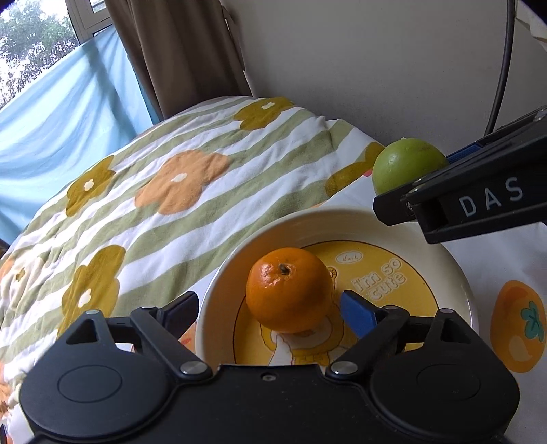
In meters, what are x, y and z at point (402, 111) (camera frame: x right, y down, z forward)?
(0.418, -0.396, 0.646)

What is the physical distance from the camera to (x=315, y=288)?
6.26 inches

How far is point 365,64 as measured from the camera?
2.056ft

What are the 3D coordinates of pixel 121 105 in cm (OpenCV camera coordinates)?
(-77.6, -69.6, 104.9)

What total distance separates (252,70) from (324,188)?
0.928 m

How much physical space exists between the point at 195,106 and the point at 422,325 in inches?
48.82

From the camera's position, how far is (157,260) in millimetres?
494

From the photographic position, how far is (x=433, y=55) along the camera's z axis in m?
0.428

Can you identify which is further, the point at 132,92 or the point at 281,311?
the point at 132,92

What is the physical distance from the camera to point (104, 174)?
0.802 meters

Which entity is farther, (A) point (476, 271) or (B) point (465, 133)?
(B) point (465, 133)

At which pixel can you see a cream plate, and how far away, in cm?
(455,273), 15.2 cm

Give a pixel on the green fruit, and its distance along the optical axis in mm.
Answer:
[407, 164], 120 mm

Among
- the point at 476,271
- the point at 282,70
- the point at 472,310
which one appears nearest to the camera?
the point at 472,310

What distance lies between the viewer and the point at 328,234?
0.720ft

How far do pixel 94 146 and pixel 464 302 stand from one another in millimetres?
1503

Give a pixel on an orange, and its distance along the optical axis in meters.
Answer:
[289, 289], 0.155 meters

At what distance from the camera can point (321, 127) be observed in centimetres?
64.6

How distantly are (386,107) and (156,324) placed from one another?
2.831 feet

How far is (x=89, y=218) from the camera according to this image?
67.2 cm
